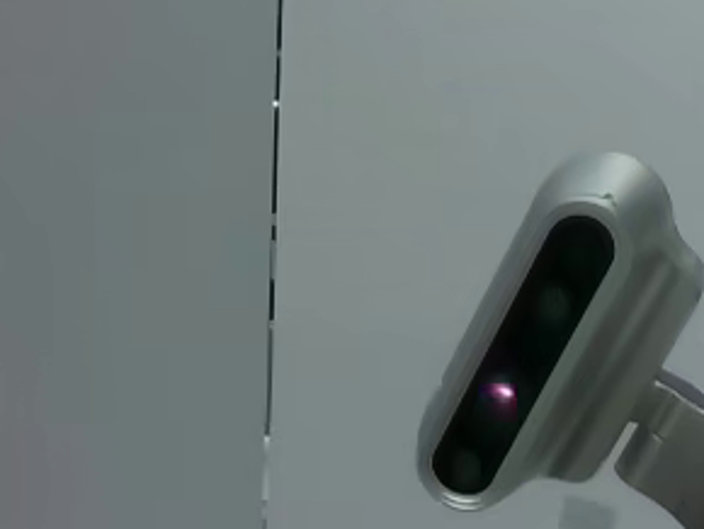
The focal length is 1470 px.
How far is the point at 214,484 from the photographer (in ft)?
2.946

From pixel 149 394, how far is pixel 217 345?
8.3 centimetres

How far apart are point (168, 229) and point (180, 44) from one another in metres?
0.110

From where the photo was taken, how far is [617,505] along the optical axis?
87.2cm

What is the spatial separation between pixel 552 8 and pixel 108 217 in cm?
31.0

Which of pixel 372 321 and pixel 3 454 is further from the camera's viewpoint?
pixel 372 321

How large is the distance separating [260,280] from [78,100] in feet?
0.750

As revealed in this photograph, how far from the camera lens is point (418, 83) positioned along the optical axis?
0.933m

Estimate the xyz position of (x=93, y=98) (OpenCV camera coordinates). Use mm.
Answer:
(-137, -88, 776)

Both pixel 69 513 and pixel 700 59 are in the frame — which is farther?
pixel 700 59

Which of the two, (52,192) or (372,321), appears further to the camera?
(372,321)

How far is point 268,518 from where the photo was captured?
36.90 inches

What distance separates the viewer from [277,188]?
3.143ft

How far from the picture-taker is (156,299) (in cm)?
83.6

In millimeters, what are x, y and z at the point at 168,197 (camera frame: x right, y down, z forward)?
(-106, -39, 848)

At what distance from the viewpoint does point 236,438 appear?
922 mm

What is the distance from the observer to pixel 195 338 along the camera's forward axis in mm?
877

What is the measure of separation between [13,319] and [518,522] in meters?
0.341

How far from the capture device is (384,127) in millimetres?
937

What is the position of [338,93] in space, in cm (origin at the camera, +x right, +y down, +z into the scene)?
(-0.9, -11.0, 94.9)

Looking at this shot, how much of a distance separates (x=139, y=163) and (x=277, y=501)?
0.812ft
